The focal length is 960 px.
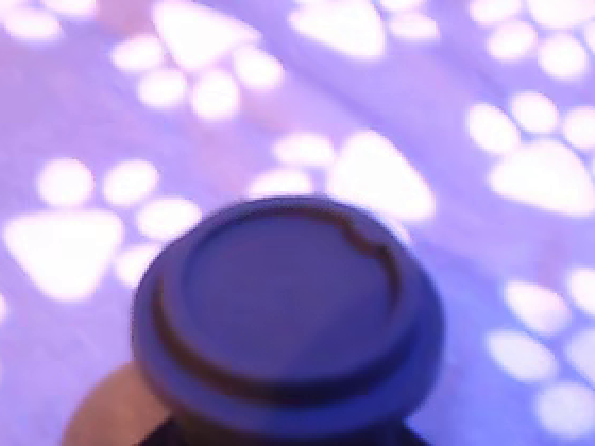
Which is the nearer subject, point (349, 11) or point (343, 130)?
point (343, 130)

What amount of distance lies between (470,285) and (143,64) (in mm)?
78

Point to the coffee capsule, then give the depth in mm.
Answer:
[290, 319], 96 mm

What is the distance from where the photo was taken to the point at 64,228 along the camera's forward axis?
0.161 m

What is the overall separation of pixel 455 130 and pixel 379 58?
0.024 m

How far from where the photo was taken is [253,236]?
0.104 metres

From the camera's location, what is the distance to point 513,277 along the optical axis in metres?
0.163

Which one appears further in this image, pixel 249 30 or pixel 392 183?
pixel 249 30

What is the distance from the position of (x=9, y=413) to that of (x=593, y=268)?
0.322 feet

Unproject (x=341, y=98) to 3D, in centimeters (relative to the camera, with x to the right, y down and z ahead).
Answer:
(0.8, -2.4, 18.8)

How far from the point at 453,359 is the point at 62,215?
0.228ft

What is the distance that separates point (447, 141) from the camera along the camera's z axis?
0.183 metres

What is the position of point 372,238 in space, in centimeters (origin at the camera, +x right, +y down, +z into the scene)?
(0.8, 0.2, 10.3)

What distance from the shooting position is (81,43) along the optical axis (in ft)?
0.632

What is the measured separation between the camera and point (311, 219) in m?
0.107

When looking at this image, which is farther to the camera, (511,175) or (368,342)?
(511,175)

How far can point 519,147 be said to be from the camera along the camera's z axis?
0.603 ft

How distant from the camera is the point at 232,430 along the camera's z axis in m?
0.091
